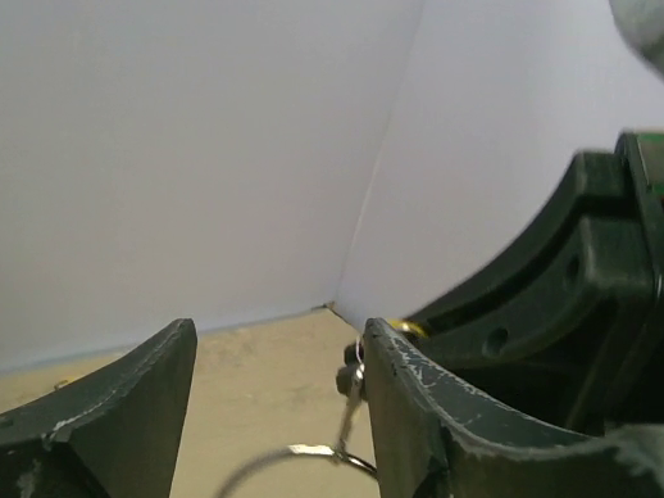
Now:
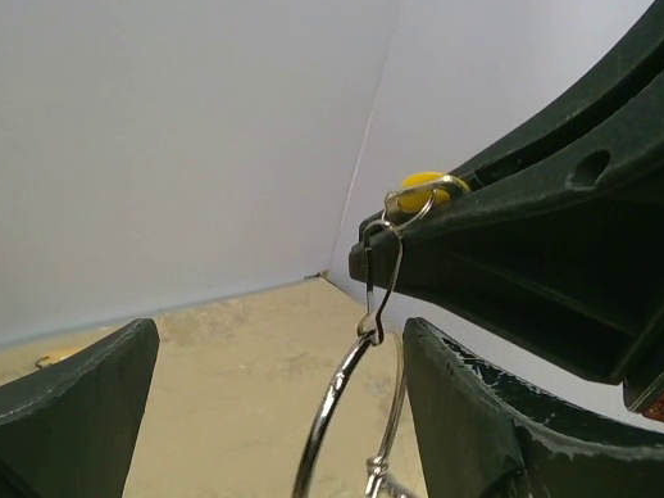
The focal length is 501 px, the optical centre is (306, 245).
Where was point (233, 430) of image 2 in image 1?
[239, 458]
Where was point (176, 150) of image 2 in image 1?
[194, 188]
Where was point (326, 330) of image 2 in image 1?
[330, 362]
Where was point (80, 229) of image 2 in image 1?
[101, 259]
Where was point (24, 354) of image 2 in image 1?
[43, 377]
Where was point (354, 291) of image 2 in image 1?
[357, 324]
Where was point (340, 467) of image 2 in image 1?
out of view
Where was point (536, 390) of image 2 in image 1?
on the gripper
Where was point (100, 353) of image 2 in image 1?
on the gripper
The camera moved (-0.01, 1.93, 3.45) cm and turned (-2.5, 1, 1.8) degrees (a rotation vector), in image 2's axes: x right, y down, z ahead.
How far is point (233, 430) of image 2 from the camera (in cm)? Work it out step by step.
Same point in image 1: (239, 458)
Lens distortion: small
With the camera's turn undone = (239, 458) rotated by (2.5, -1, -1.8) degrees = (238, 435)
Parallax in x = 238 − 233 = 5 px, too small to triangulate
Estimated depth ≈ 52.8 cm
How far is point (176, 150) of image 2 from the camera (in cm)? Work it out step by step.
Same point in image 1: (194, 188)
Lens distortion: small
With the camera's turn undone = (194, 188) rotated by (2.5, -1, -1.8) degrees = (182, 169)
Parallax in y = 169 − 150 = 19 px
Pixels from centre = 169 − 245 = -76 px
Depth = (focal length × move down − pixels from centre × move ahead) / parallax = (501 × 1.93 − (-76) × 3.45) / 19 = (966.93 − (-262.2)) / 19 = 1229.13 / 19 = 64.7 cm
